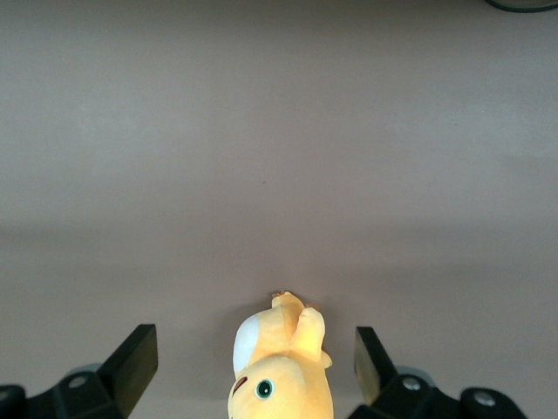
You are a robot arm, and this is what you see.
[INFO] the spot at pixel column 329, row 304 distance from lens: 0.546 m
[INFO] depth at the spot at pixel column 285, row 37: 0.503 m
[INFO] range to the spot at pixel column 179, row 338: 0.558 m
